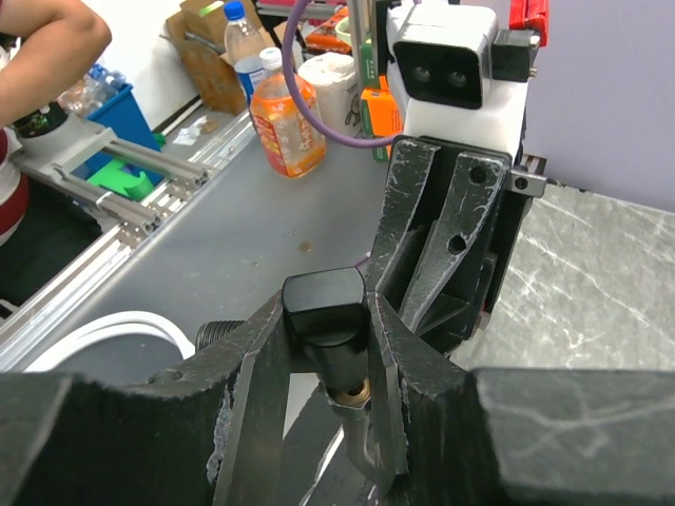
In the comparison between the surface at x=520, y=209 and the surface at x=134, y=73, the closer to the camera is the surface at x=520, y=209.
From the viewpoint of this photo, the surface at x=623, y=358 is 45.9 centimetres away.
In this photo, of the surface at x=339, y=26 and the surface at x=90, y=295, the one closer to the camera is the surface at x=90, y=295.
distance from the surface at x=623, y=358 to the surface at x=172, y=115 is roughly 252.1 centimetres
